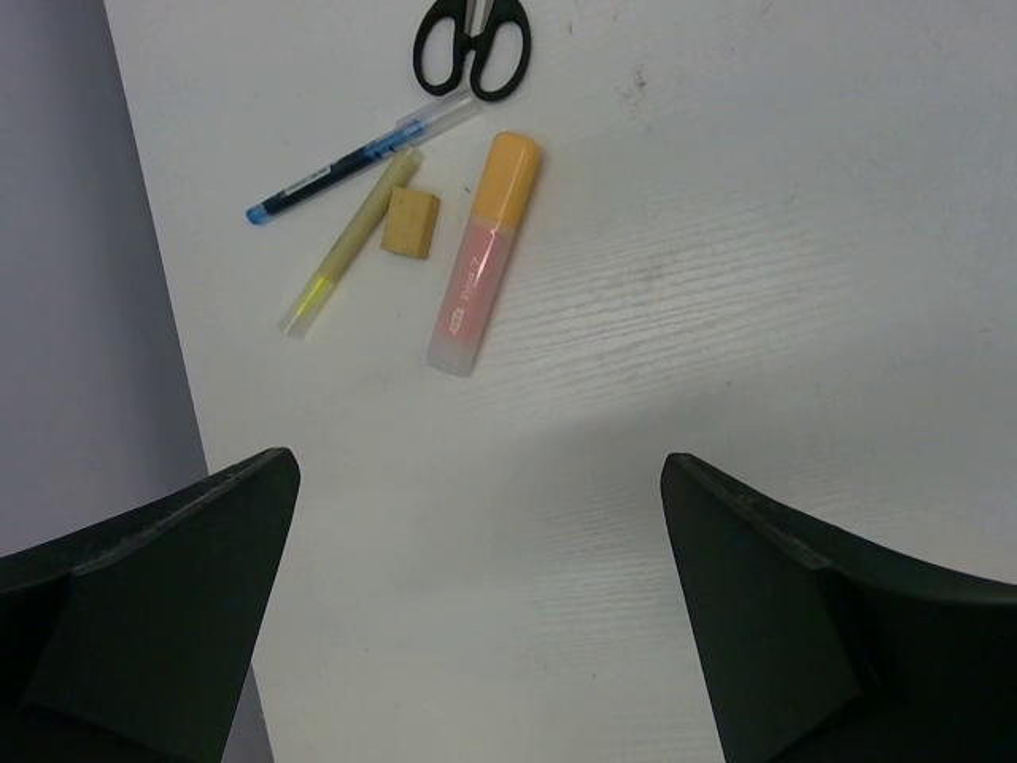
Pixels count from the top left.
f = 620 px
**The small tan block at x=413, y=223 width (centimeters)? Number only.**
2.5

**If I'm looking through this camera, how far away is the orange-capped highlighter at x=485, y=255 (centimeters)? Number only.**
29.7

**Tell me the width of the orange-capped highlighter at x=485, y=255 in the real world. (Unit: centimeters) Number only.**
2.5

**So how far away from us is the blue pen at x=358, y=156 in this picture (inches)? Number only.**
12.6

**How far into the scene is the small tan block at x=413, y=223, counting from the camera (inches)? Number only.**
12.2

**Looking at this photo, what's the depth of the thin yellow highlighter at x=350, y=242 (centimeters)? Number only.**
32.3

